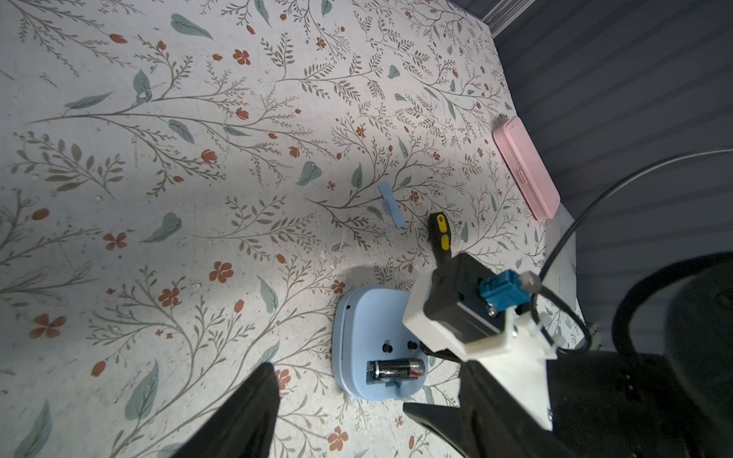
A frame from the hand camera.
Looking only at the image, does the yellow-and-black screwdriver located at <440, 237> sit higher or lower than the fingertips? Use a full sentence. The yellow-and-black screwdriver located at <440, 237> is higher in the image.
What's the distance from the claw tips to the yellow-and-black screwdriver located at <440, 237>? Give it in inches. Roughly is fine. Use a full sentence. The gap from the gripper tips to the yellow-and-black screwdriver located at <440, 237> is around 10 inches.
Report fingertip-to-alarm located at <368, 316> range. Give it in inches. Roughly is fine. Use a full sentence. The Euclidean distance from the gripper fingertips to the alarm located at <368, 316> is 5 inches.
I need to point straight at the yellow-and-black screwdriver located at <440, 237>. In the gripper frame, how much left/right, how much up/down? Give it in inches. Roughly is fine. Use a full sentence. In the gripper frame, pointing the fingers straight at the yellow-and-black screwdriver located at <440, 237> calls for a shift of 4 inches to the right and 3 inches down.
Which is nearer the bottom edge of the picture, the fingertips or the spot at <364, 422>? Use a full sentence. The spot at <364, 422> is closer to the bottom edge than the fingertips.
